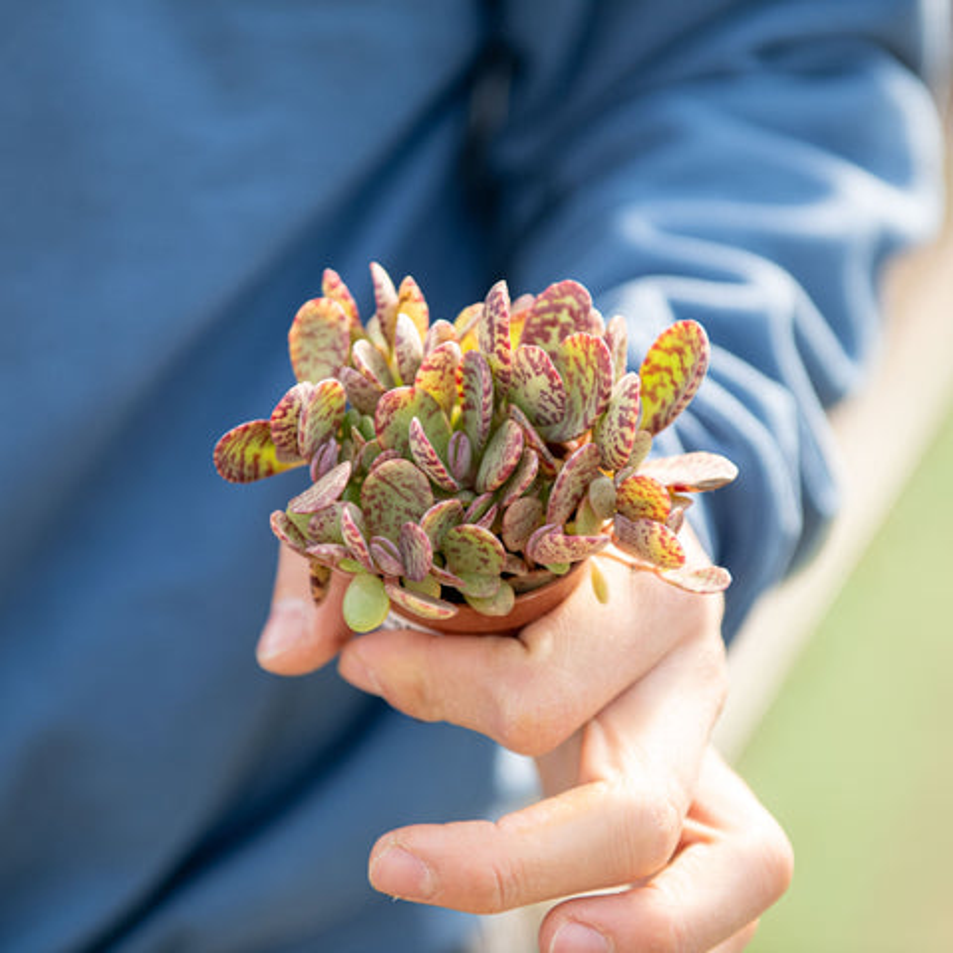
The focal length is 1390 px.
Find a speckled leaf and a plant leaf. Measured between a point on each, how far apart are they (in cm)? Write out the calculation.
Speckled leaf: pixel (497, 336), depth ≈ 27.2 cm
Plant leaf: pixel (672, 374), depth ≈ 28.0 cm
Offset in the image plane ≈ 3.6 cm
Depth offset = 28.0 − 27.2 = 0.8 cm
Total distance = √(offset in the image plane² + depth offset²) = √(3.6² + 0.8²) = 3.7 cm
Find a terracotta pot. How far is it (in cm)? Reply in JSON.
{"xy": [503, 622], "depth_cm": 30.9}
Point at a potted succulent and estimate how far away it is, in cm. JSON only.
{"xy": [477, 451], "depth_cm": 28.0}
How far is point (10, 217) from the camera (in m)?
0.364
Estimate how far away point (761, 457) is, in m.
0.350
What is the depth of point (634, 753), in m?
0.307
